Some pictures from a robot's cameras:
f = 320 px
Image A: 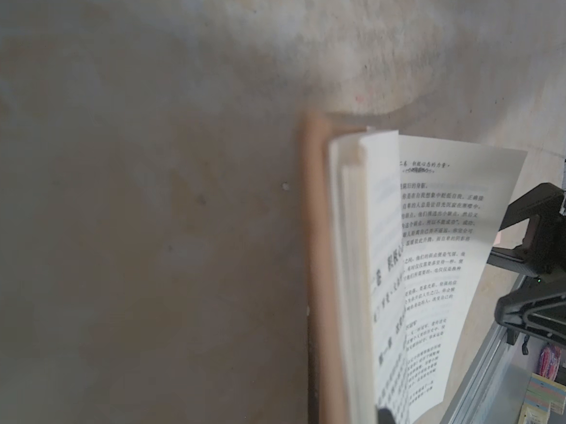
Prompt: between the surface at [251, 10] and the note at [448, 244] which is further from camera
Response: The note at [448, 244] is more distant.

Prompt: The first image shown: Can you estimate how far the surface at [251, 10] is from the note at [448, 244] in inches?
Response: It's about 6.5 inches.

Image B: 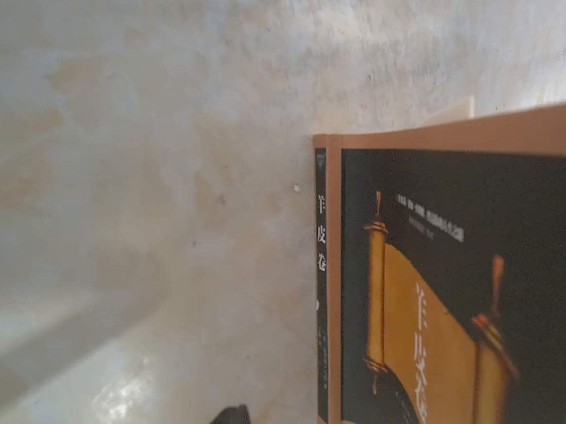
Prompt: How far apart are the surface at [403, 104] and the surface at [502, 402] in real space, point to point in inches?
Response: approx 6.7 inches

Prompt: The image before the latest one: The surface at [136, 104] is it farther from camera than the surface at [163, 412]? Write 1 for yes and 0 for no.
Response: 0

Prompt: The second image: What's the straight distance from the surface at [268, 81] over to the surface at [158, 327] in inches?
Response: 3.8 inches

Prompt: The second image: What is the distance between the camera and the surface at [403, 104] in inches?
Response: Depth: 7.6 inches.

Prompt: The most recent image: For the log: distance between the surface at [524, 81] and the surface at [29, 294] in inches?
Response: Looks like 17.3 inches.

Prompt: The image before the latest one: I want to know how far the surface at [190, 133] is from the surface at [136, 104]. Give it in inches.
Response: Roughly 0.6 inches.

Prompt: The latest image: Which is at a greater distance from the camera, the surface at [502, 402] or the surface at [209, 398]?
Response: The surface at [209, 398].

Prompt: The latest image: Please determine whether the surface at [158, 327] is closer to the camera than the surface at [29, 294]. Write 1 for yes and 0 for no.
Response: 0

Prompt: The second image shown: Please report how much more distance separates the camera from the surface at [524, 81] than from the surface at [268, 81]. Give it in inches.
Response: by 7.5 inches

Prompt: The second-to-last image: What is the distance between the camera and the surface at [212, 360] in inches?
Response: It's about 5.2 inches away.

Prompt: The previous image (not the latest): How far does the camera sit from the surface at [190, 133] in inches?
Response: I'd estimate 4.4 inches.

